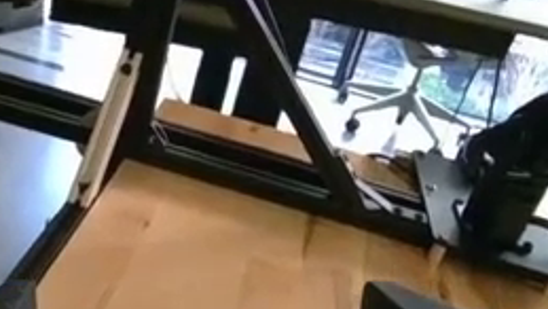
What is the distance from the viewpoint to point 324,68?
3.66m

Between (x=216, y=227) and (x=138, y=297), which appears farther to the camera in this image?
(x=216, y=227)

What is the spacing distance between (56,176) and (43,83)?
1.64m

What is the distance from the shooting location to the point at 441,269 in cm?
65.4

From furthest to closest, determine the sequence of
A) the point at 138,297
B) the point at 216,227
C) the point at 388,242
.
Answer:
the point at 388,242 → the point at 216,227 → the point at 138,297

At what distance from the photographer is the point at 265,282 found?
55.3 centimetres

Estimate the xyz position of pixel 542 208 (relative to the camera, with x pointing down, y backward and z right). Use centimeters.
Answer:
(5.8, -78.1, 27.6)

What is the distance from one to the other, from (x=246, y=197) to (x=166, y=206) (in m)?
0.09

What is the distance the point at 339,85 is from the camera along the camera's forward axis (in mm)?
3625

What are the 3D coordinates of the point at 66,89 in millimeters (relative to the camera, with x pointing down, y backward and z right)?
(-70, -714, -222)

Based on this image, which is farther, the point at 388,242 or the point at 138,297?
the point at 388,242

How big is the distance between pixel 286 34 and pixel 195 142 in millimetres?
382

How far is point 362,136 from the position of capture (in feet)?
11.11

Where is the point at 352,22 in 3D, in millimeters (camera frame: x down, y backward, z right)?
(-192, -1052, 108)

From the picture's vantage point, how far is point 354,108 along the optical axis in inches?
139.02

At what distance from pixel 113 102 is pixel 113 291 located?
0.20 metres

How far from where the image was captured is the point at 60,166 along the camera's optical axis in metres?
2.35

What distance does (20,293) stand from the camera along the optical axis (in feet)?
0.31

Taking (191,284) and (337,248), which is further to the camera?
(337,248)

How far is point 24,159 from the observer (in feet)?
7.58

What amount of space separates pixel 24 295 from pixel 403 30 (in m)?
1.01

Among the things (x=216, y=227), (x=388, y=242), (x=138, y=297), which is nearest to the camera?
(x=138, y=297)

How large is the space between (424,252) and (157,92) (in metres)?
0.29
